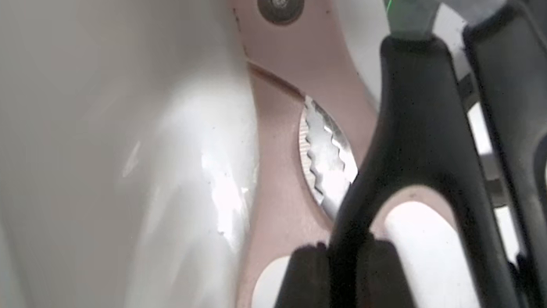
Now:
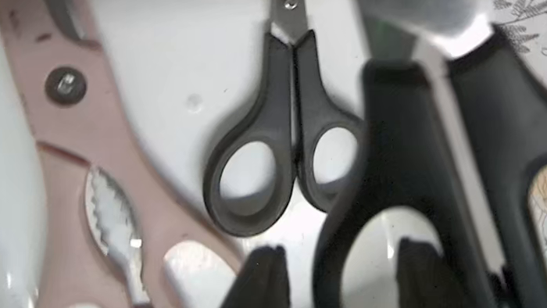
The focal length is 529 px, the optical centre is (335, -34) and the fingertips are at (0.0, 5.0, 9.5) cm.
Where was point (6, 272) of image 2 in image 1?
[218, 204]
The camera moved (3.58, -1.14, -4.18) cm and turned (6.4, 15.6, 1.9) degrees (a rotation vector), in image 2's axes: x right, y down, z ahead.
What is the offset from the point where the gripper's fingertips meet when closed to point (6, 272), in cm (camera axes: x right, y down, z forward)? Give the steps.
Match in image 1: (218, 204)
Lens distortion: small, but non-square pixels can throw off triangulation
Depth by eye: about 16.5 cm
Right of the camera: about -10.3 cm
Down from the camera: about 9.0 cm
Offset = (right, down, depth) - fingertips = (-10.3, 9.0, 16.5) - (0.0, 5.0, 9.5) = (-10.3, 4.0, 7.0) cm
Between the fingers? no
